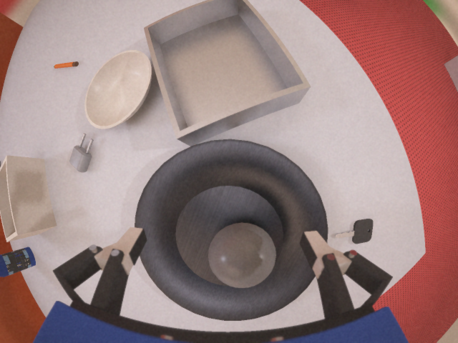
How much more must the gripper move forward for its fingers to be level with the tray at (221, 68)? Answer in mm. 118
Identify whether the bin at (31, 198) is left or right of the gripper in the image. left
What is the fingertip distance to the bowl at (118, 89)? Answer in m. 0.209
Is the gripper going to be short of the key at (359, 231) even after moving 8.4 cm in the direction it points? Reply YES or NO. NO.
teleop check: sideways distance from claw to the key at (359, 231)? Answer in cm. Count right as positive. +14.2
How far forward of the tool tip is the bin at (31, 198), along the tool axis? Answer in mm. 57
